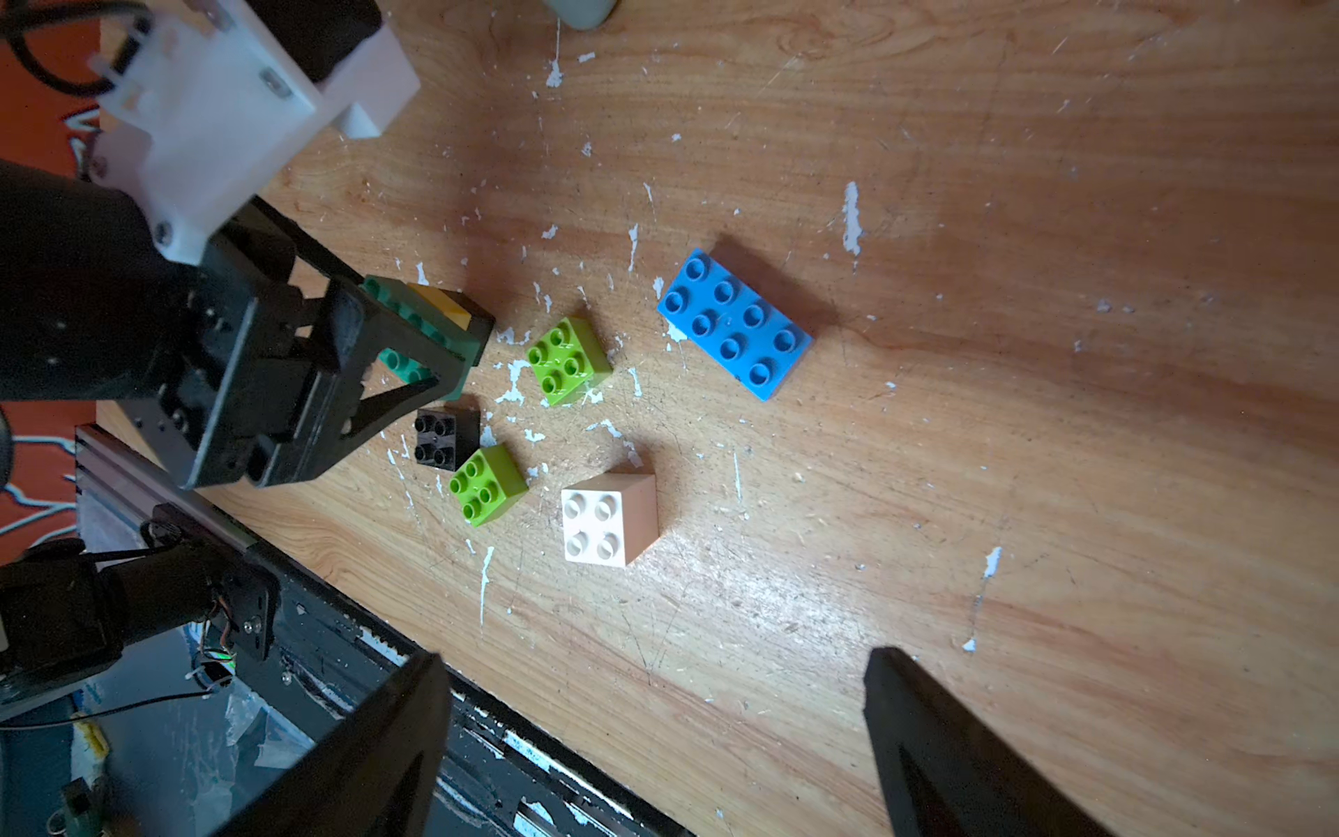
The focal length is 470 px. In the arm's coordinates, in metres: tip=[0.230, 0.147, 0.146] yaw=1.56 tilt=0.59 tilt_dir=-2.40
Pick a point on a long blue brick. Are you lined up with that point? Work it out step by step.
Long blue brick: pixel (736, 323)
Spot straight below the gripper: (779, 513)
Gap right in the picture ≈ -0.015 m
Gap up in the picture ≈ 0.080 m
Picture right, in the arm's axes = (cos(yaw), sin(yaw)) = (cos(1.56), sin(1.56)) = (0.011, 1.000)
Picture up, in the arm's axes = (-sin(yaw), cos(yaw)) = (-1.000, 0.011)
Move = gap right × picture right + gap up × picture up = -0.015 × (0.011, 1.000) + 0.080 × (-1.000, 0.011) = (-0.080, -0.014) m
New position = tip + move = (0.230, 0.147) + (-0.080, -0.014) = (0.150, 0.133) m
Length of the move = √((-0.080)² + (-0.014)²) = 0.081 m
Lined up (within 0.02 m)? 0.081 ≥ 0.02, so no
